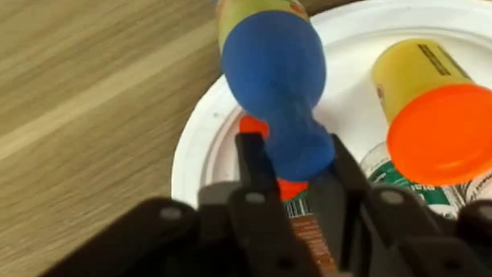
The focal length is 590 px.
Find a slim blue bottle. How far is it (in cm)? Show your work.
Position in the image: (273, 60)
Edges: (234, 95), (322, 49)
Apparent span = sqrt((322 - 234)^2 + (95 - 49)^2) = 99 px
True span: about 3.1 cm
Distance from the camera = focal length * true span / apparent span = 590 * 3.1 / 99 = 18.5 cm
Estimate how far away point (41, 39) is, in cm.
28.7
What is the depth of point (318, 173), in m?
0.152
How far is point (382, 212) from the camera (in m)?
0.122
